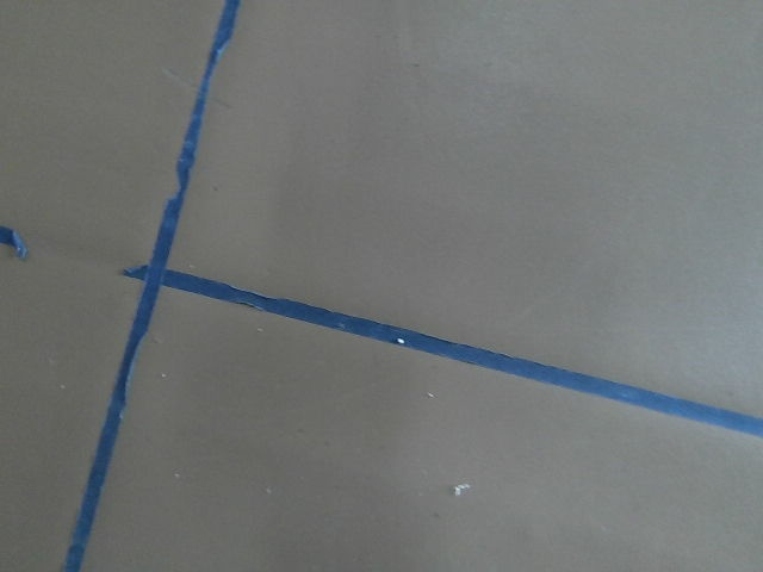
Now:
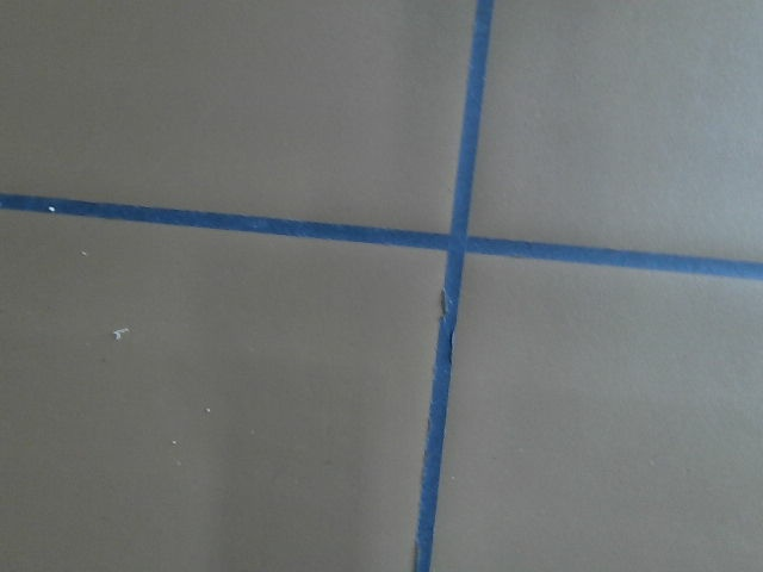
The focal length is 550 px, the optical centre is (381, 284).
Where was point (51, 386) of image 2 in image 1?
[373, 535]
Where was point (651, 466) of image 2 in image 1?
out of view
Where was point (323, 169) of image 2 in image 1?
[708, 346]
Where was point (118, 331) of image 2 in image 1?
[458, 487]
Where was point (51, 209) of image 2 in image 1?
[400, 341]
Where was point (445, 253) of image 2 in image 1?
out of view
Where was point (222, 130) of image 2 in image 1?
[602, 286]
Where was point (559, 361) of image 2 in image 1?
out of view
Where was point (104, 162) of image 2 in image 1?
[466, 299]
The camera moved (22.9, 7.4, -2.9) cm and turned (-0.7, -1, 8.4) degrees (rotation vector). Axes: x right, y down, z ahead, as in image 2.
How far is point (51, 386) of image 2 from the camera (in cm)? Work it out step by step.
In image 1: (373, 535)
Lens distortion: small
With the camera's turn undone = (373, 535) rotated by (0.7, 1, -8.4) degrees = (419, 525)
Disparity in x = 419 − 51 = 368 px
Pixels from centre = 419 − 381 = 38 px
Depth = (focal length × move right − pixels from centre × move ahead) / disparity = (550 × 22.9 − 38 × (-2.9)) / 368 = (12595 − (-110.2)) / 368 = 12705.2 / 368 = 34.5 cm
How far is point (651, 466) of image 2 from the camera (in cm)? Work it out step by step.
In image 1: out of view, so can't triangulate
Depth by eye ≈ 32.5 cm
